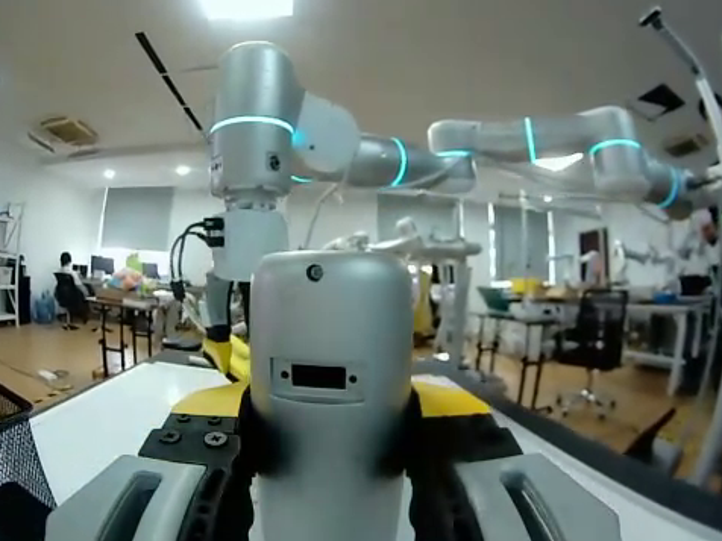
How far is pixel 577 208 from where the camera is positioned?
454.5cm

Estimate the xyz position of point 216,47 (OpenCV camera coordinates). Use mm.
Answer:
(-1078, -1687, 1824)

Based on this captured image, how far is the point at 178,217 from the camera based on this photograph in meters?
4.414

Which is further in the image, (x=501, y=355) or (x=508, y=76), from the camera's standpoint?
(x=501, y=355)

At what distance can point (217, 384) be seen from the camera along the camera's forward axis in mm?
486

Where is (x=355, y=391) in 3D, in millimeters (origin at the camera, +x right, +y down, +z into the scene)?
(-1, 31, 78)

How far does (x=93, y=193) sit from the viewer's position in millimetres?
4056

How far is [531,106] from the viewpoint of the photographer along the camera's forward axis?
8.497 feet

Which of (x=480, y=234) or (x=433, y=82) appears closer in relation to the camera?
(x=433, y=82)

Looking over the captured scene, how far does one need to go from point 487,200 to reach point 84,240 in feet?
22.452

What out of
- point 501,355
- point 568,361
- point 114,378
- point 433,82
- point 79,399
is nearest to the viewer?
point 79,399

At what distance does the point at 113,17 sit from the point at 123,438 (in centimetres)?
253.3

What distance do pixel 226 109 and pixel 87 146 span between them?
4.658 metres

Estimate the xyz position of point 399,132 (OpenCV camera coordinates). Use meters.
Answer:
(0.465, -1.576, 3.443)

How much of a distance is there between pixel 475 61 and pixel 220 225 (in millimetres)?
2617

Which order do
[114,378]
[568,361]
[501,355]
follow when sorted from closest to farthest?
[114,378], [568,361], [501,355]

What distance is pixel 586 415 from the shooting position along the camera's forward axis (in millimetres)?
1724

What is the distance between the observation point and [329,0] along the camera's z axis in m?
1.492

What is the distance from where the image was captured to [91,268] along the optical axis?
3.927 m

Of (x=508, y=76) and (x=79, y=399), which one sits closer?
(x=79, y=399)

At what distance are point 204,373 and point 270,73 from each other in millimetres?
511

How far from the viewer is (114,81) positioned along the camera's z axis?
1.872 meters

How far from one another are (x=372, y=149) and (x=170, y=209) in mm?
4959
